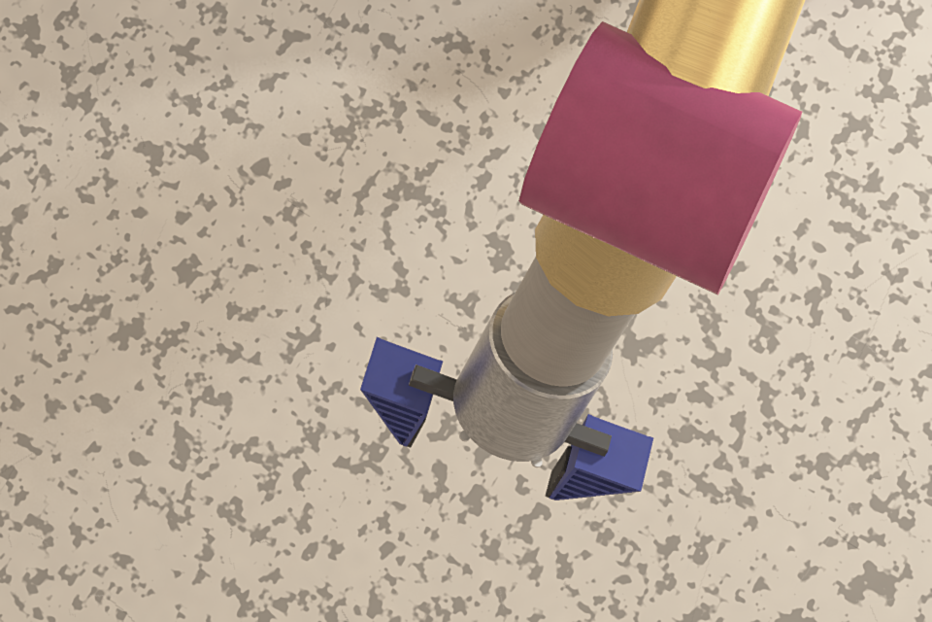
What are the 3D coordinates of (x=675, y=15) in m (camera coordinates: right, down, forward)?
(0.080, -0.113, 1.084)

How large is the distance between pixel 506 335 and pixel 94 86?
61.4 centimetres

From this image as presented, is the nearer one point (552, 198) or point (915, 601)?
point (552, 198)

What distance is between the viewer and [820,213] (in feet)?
5.672

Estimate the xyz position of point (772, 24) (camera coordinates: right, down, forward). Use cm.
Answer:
(11.7, -10.9, 108.9)

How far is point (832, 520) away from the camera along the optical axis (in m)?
1.684

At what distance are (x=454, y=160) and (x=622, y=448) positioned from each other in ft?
1.598

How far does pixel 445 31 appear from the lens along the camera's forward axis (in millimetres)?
1756

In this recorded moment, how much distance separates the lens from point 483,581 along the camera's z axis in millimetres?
1674

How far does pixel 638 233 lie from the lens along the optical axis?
1078mm

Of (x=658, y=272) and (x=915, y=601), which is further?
(x=915, y=601)

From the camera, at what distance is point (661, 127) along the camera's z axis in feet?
3.495

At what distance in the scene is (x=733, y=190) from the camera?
3.480ft

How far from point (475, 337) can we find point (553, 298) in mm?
552

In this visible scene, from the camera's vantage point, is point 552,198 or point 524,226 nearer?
point 552,198

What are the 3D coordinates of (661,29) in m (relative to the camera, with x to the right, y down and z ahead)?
(0.075, -0.107, 1.085)

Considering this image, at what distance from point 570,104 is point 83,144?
28.51 inches

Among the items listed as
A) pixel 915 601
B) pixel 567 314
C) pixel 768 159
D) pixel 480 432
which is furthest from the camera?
pixel 915 601

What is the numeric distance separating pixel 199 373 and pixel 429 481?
0.153 metres

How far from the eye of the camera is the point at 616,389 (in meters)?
1.702

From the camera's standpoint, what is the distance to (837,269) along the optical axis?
1720 mm

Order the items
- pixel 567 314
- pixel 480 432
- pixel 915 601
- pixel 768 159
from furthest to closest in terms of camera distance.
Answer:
pixel 915 601 > pixel 480 432 > pixel 567 314 > pixel 768 159

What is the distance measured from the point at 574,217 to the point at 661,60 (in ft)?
0.224
